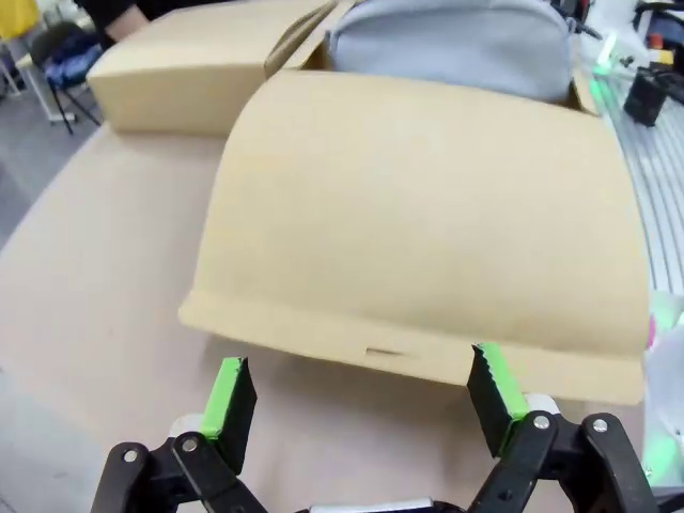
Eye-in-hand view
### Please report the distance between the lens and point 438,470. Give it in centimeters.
18.8 centimeters.

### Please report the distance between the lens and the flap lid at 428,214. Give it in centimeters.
18.7 centimeters.

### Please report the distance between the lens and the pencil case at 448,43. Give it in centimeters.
27.0 centimeters.

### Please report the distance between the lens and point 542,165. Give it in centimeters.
19.3 centimeters.

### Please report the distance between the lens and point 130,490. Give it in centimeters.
7.1 centimeters.

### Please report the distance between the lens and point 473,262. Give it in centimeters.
17.2 centimeters.

